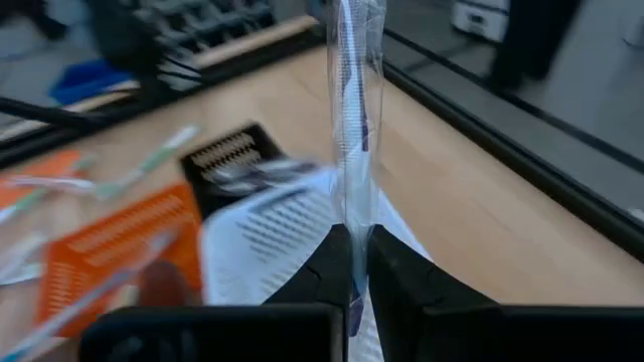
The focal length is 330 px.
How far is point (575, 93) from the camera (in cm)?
173.2
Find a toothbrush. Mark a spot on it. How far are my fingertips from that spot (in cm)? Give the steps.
Where the fingertips would meet: pixel (354, 238), depth: about 10.9 cm
Toothbrush: pixel (108, 190), depth: about 46.5 cm
Forward = object depth - fingertip depth = 46.5 - 10.9 = 35.6 cm
Right of the fingertips: about -32.1 cm
Down from the fingertips: about -0.7 cm
Distance = sqrt(forward^2 + right^2 + down^2) = sqrt(35.6^2 + (-32.1)^2 + (-0.7)^2) = 47.9 cm
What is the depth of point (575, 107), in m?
1.659
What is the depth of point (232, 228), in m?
0.270
